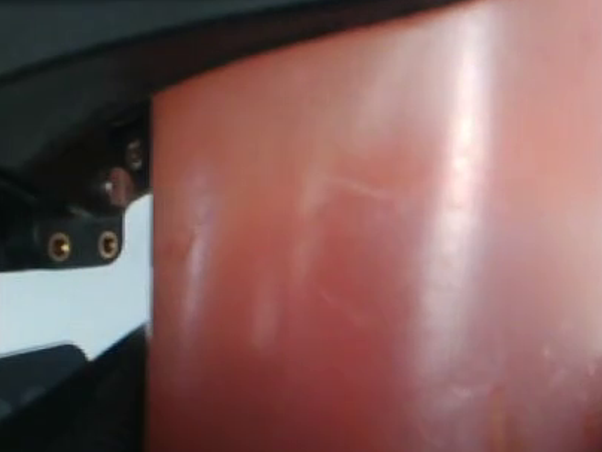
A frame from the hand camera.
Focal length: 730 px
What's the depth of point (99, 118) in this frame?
about 0.095 meters

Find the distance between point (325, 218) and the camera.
about 0.081 meters

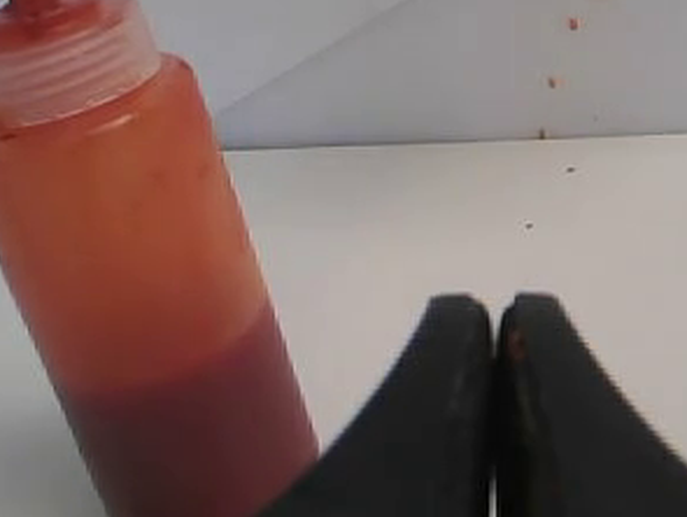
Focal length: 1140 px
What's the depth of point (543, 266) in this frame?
about 0.478 meters

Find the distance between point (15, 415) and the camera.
about 0.491 meters

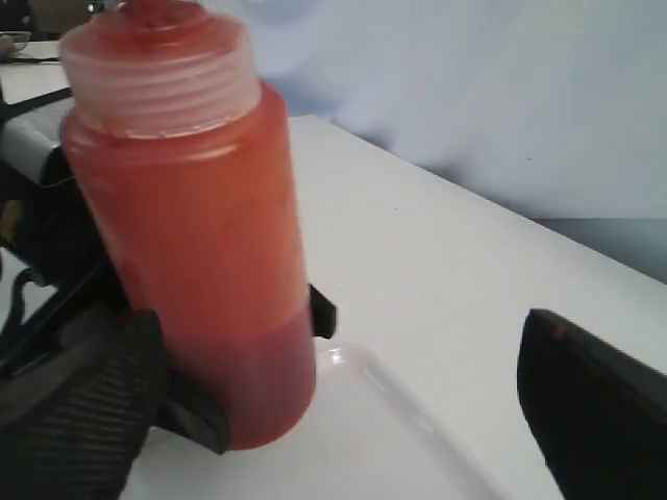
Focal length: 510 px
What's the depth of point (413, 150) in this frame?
about 0.790 meters

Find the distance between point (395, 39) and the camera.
about 0.745 meters

